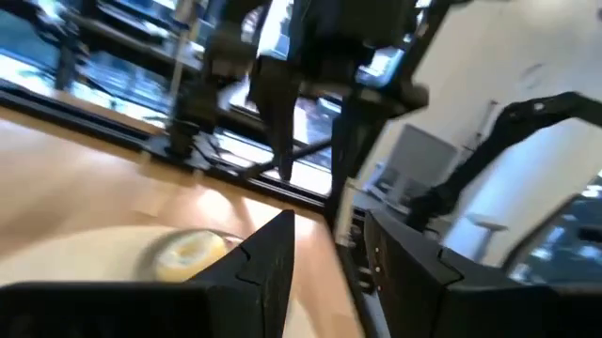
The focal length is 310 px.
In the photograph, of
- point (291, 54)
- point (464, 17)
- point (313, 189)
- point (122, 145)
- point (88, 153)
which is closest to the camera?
point (291, 54)

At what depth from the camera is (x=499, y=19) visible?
236.9cm

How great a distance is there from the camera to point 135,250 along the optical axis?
15.58 inches

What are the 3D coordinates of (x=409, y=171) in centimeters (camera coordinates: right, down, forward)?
(93.5, -0.9, 268.5)

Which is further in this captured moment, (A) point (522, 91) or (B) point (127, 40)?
(A) point (522, 91)

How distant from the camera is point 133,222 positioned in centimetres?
44.3

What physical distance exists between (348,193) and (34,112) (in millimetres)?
641

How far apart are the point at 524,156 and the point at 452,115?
0.64 meters

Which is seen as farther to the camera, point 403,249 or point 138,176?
point 138,176

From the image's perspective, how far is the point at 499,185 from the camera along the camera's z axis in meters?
2.52

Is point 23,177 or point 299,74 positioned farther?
point 23,177

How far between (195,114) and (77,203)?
0.847 feet

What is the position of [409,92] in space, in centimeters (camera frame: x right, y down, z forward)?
(9.5, -7.1, 27.1)

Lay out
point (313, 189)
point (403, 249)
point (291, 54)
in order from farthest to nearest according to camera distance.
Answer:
point (313, 189) → point (291, 54) → point (403, 249)

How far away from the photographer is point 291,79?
23.7 cm

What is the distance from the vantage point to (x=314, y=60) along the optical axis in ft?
0.80

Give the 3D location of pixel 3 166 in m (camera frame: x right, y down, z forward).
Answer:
(-0.426, -0.008, 0.428)

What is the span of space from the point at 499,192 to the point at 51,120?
287.3 cm

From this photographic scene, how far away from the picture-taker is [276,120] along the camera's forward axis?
24.9 centimetres

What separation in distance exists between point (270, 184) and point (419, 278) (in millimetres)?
676

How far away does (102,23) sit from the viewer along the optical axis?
34.33 inches

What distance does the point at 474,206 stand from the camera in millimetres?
2625

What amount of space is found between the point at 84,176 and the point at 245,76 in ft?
1.34
